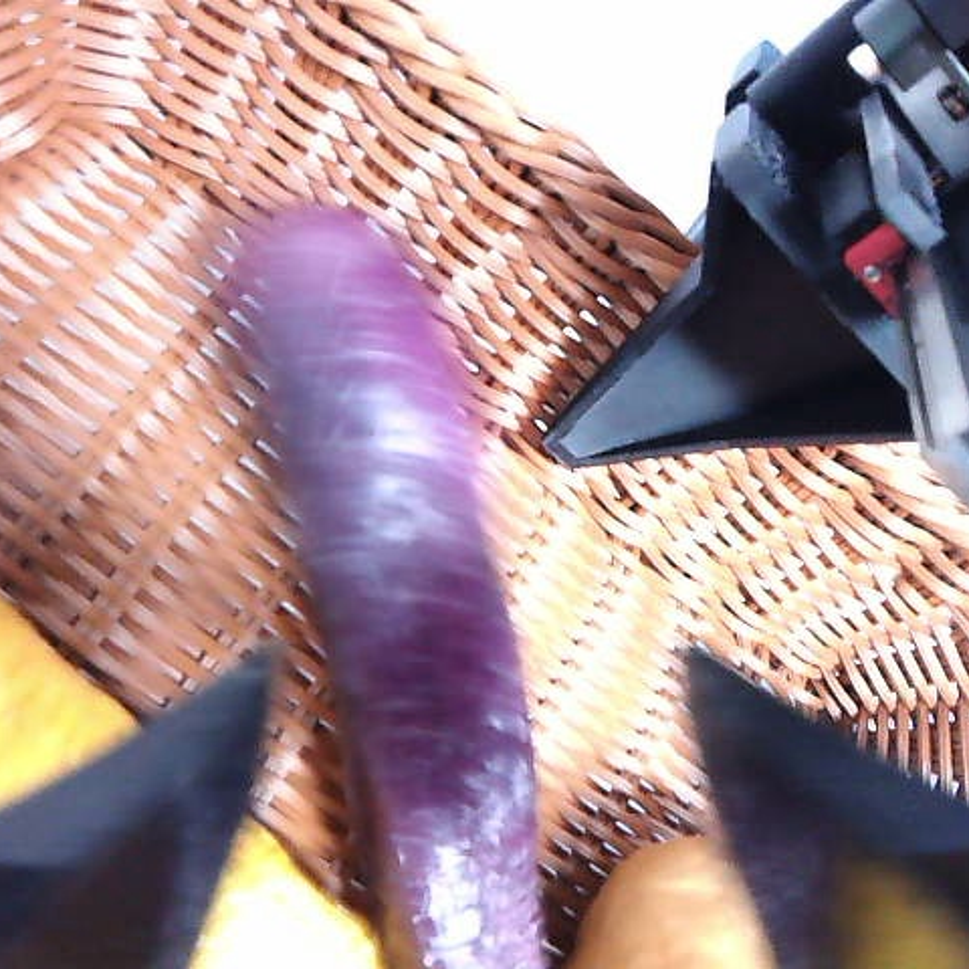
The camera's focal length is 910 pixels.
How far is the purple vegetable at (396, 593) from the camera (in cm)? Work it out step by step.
Actual span ≈ 3.0 cm
Opposite edges: (319, 610), (492, 573)
Apparent span = √((492 - 319)² + (610 - 573)²) = 177 px
Depth = focal length × actual span / apparent span = 910 × 3.0 / 177 = 15.4 cm
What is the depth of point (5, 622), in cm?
13.2
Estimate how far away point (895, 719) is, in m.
0.220
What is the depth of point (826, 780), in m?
0.078
